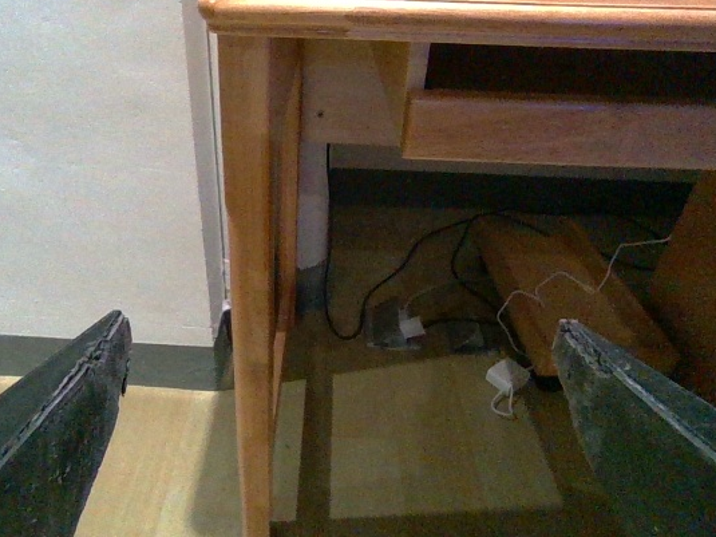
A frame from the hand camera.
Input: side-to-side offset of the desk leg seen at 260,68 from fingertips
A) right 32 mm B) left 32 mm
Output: B
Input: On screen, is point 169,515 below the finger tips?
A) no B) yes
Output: B
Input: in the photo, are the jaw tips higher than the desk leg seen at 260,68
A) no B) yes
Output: A
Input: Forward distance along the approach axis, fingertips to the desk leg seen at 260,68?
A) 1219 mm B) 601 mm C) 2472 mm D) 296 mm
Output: D
